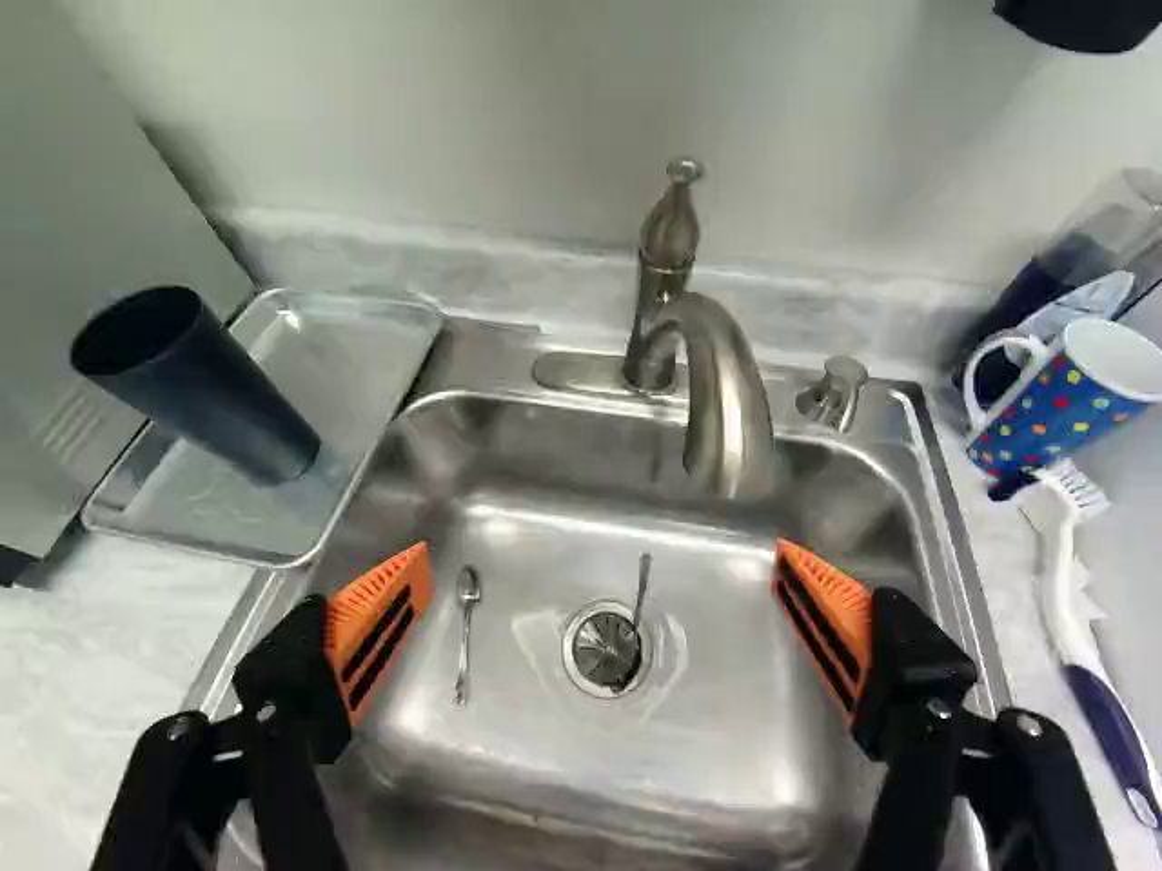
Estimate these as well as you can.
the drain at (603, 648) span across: 97mm
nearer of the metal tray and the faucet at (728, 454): the faucet
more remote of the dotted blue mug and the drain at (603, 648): the drain
